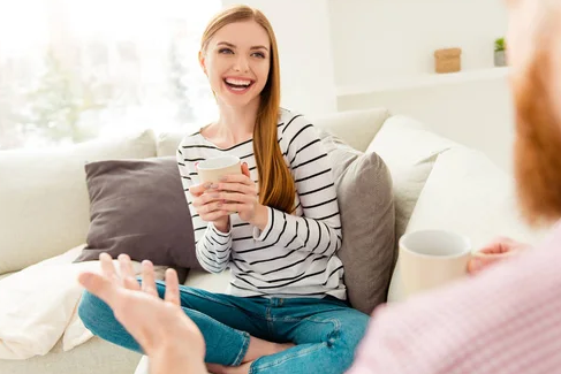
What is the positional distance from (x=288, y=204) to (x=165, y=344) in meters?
0.75

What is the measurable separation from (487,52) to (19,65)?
241cm

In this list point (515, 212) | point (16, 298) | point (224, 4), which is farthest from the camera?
point (224, 4)

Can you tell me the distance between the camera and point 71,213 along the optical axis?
247 centimetres

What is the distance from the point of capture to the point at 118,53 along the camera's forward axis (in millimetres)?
3023

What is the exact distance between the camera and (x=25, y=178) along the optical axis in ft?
8.15

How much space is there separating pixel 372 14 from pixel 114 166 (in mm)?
1457

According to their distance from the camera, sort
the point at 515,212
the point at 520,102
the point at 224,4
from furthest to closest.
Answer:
1. the point at 224,4
2. the point at 515,212
3. the point at 520,102

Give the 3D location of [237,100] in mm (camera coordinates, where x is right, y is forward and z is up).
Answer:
(-119, 1625, 242)

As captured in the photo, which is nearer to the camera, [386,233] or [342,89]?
[386,233]

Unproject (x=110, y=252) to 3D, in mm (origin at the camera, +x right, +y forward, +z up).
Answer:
(-638, 2201, -246)

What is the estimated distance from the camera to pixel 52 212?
246 cm

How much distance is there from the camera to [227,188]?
4.41 ft

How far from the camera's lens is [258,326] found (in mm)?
1570

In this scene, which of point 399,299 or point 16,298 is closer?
point 399,299

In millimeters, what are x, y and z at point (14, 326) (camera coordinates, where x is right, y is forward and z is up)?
(-835, 1864, -438)

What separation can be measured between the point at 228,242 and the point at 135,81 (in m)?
1.78

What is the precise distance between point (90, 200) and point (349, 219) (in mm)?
1304

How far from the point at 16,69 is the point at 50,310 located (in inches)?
64.4

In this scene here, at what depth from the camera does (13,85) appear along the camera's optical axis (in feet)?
10.0

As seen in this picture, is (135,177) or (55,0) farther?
(55,0)

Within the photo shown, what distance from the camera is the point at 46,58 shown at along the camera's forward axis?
2998mm

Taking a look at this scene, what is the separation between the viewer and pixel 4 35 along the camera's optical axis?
9.68 feet
